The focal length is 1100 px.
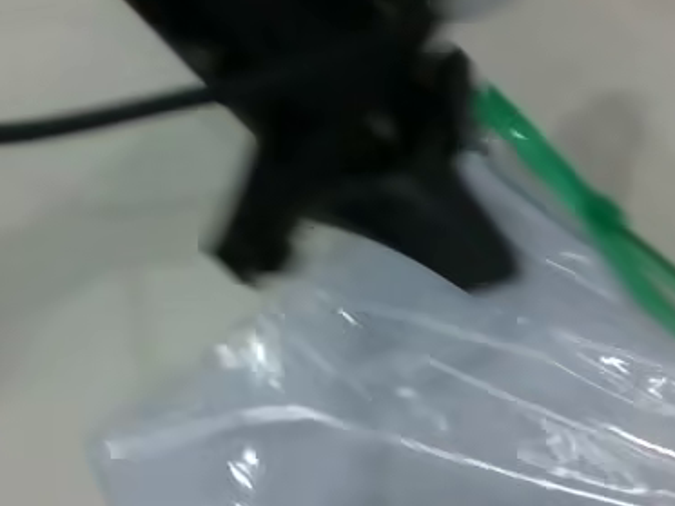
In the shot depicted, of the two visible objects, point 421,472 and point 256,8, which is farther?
point 421,472

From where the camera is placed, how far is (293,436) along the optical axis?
404 millimetres

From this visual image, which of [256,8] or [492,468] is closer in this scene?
[256,8]

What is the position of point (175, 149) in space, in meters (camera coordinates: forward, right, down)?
(0.498, -0.073, -0.047)

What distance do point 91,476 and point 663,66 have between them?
27.1cm

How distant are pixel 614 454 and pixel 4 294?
271 millimetres

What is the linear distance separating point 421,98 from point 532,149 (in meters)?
0.12

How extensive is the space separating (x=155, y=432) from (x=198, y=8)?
0.20m

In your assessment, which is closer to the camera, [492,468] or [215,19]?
[215,19]

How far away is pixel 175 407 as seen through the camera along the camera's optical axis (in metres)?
0.43

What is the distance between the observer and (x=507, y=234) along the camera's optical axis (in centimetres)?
41.7

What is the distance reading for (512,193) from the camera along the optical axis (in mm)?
426

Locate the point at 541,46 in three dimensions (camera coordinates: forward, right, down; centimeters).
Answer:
(46.4, 8.2, -8.3)

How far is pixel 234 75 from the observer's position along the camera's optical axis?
294 mm

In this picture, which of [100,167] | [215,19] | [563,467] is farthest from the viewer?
[100,167]

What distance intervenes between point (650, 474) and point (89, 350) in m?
0.23

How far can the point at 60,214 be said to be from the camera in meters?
0.50

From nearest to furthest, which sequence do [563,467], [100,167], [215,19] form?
[215,19] → [563,467] → [100,167]

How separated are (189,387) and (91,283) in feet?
0.25

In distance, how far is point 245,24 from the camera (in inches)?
11.14

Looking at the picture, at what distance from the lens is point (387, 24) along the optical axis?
295 mm

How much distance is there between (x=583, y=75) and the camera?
45.1 cm

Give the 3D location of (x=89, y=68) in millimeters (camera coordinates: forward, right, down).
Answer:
(544, -122, -91)
